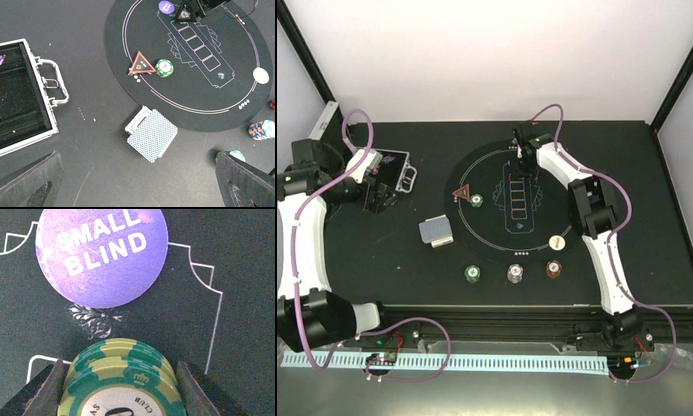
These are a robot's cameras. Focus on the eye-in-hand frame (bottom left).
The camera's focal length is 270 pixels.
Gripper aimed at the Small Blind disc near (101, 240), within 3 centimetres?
No
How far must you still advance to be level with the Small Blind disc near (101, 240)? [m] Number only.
0.019
